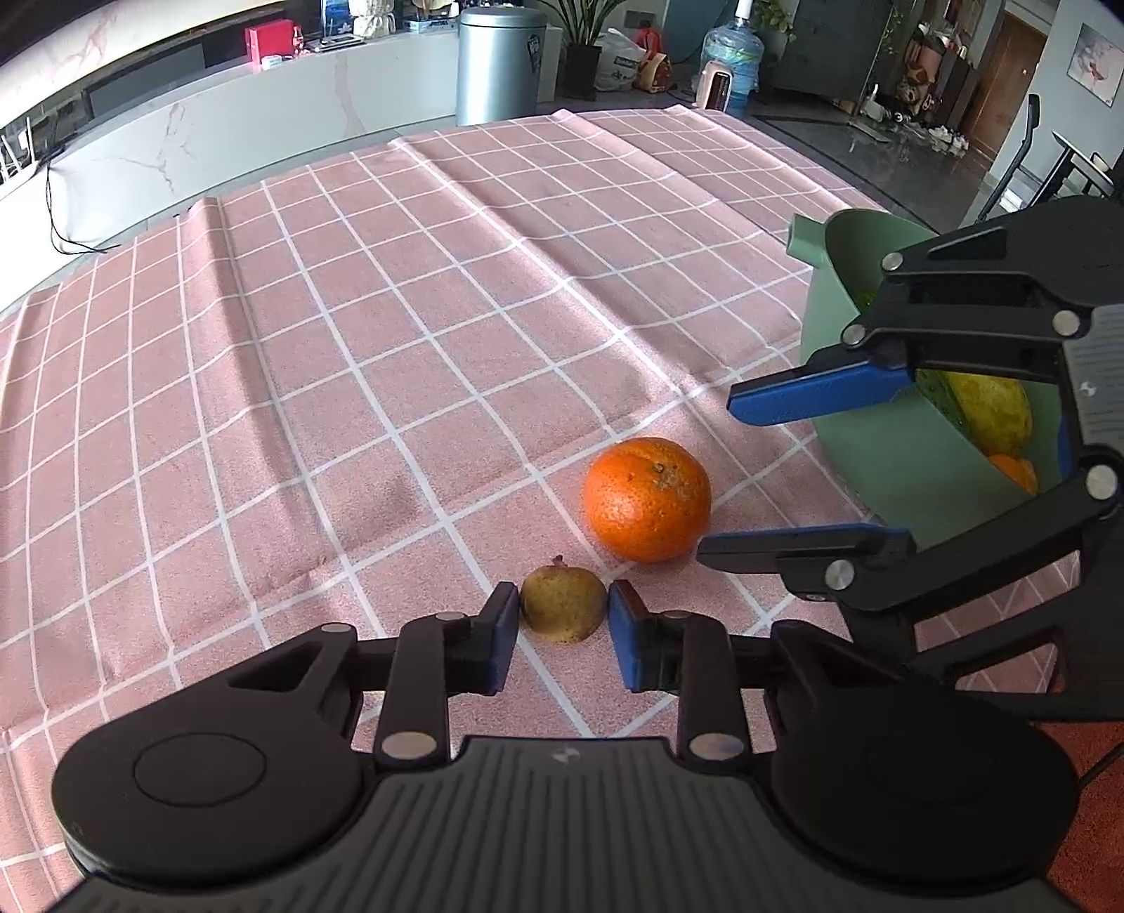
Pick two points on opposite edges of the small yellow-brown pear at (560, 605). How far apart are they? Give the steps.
Real size ≈ 2.5 cm
Opposite edges: (543, 639), (580, 568)
Size in the image = √((580 - 543)² + (639 - 568)²) = 80 px
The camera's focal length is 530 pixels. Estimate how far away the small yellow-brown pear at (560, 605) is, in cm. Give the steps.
Distance = focal length × real size / size in the image = 530 × 2.5 / 80 = 16.6 cm
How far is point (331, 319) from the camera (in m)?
0.239
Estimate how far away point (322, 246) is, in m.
0.274
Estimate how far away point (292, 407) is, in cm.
20.6
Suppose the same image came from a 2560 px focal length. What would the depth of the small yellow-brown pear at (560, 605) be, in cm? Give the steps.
Distance = focal length × real size / size in the image = 2560 × 2.5 / 80 = 80.0 cm
